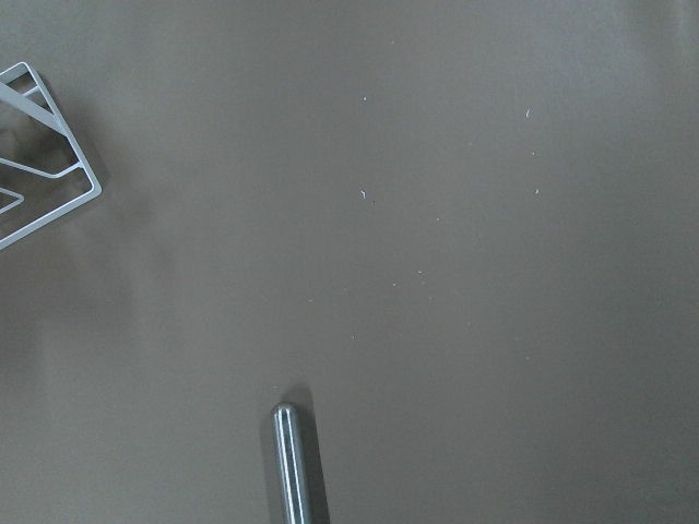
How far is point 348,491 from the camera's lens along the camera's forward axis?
0.437 m

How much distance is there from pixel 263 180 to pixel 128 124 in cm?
13.1

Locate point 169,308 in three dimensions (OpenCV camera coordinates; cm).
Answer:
(-15.7, 3.8, 44.4)

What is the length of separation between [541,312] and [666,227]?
0.140m

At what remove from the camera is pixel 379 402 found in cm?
44.3

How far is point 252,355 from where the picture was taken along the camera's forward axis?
44.3cm

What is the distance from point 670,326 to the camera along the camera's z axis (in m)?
0.452

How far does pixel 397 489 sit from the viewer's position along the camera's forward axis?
1.438ft

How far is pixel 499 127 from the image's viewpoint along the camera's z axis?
46.0cm

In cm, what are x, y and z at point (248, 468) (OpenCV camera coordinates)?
(-8.7, 17.5, 43.7)

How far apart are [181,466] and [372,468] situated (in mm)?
164

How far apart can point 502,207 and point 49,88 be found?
420mm

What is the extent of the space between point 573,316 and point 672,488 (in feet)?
0.569

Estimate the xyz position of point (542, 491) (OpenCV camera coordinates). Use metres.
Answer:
(0.167, 0.197, 0.441)

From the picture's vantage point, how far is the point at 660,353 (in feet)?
1.478

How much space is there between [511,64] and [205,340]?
37.0 centimetres

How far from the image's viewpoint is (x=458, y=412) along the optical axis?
1.454ft

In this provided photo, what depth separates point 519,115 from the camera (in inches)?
18.16
